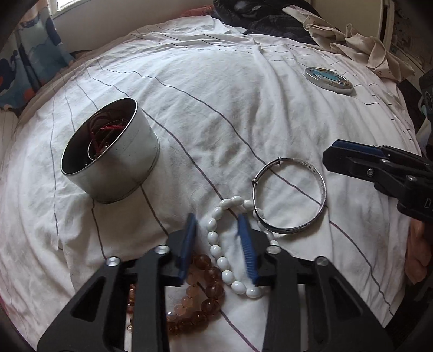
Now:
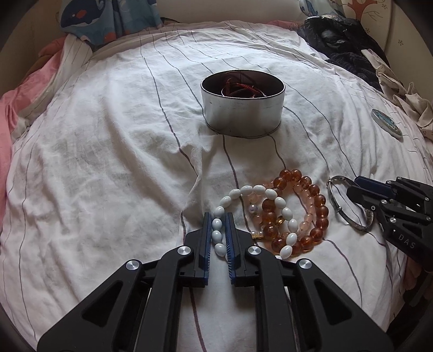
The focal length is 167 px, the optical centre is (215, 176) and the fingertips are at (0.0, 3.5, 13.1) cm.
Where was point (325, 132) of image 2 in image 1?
[225, 140]
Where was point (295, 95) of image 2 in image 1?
[181, 101]
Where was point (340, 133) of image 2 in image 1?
[253, 127]
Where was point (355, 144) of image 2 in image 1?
[279, 135]
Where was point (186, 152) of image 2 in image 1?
[60, 247]
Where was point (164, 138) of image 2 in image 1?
[50, 234]
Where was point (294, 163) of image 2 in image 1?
[174, 220]
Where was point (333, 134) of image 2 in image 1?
[239, 136]
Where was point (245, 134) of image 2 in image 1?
[114, 196]
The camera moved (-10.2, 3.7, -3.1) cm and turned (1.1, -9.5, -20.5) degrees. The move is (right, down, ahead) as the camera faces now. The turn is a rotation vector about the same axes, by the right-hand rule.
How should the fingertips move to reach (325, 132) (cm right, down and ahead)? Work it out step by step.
Match in image 1: (225, 140)
Lens distortion: too large to triangulate
Depth by eye: about 18.3 cm
Right of the camera: about 14.8 cm
Down from the camera: about -5.9 cm
Offset = (right, down, depth) - fingertips = (14.8, -5.9, 18.3) - (0.0, 3.5, 13.1) = (14.8, -9.4, 5.2) cm
Would the fingertips close on that exact spot? no
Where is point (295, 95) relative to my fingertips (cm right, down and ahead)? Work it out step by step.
Match in image 1: (181, 101)
Lens distortion: too large to triangulate
Depth by eye: about 22.0 cm
Right of the camera: about 12.6 cm
Down from the camera: about -12.7 cm
Offset = (right, down, depth) - fingertips = (12.6, -12.7, 22.0) - (0.0, 3.5, 13.1) = (12.6, -16.2, 8.9) cm
Would the fingertips close on that exact spot? no
